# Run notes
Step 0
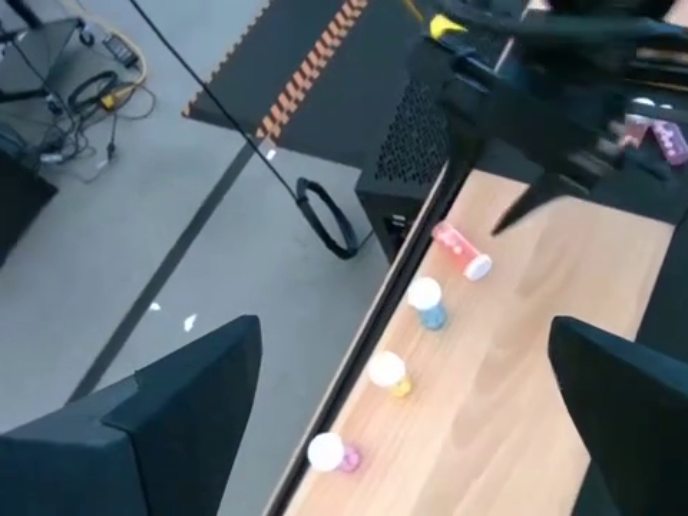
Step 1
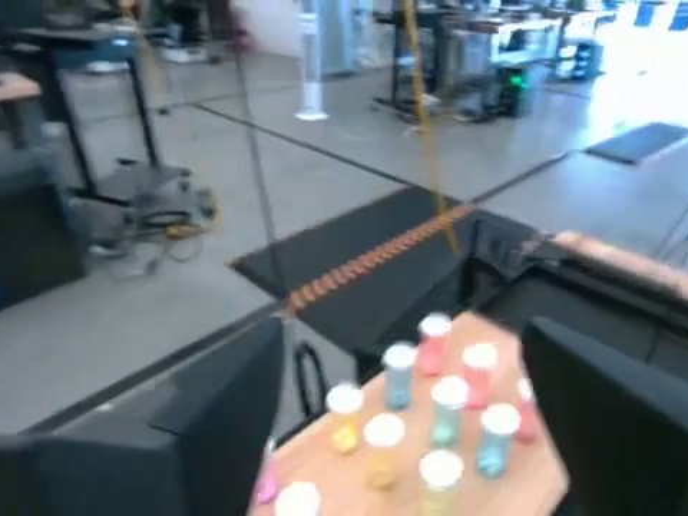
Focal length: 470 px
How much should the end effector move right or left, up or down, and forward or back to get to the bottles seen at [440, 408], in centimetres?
5.2 to the right; 19.2 down; 22.6 forward
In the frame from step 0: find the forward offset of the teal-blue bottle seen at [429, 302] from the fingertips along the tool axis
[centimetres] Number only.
24.9
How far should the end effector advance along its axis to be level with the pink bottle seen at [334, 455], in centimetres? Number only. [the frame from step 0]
17.7
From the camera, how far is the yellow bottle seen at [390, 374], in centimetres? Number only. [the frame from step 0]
36.0
